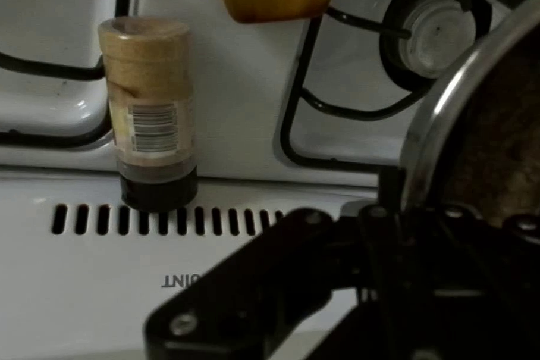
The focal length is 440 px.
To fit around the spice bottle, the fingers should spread 39 mm.
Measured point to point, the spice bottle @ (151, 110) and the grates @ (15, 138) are 94 mm apart.
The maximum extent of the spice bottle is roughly 106 mm.
